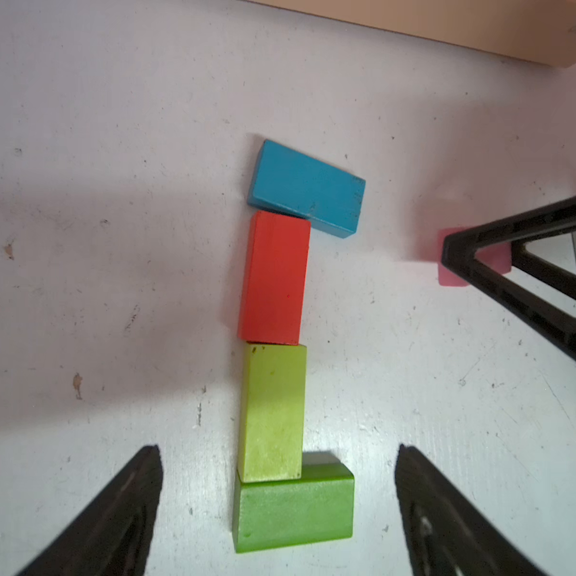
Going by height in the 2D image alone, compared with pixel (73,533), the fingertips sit higher.
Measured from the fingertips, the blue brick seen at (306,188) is 118 mm away.
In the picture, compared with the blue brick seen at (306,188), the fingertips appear lower.
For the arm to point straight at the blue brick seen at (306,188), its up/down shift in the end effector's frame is 54 mm up.
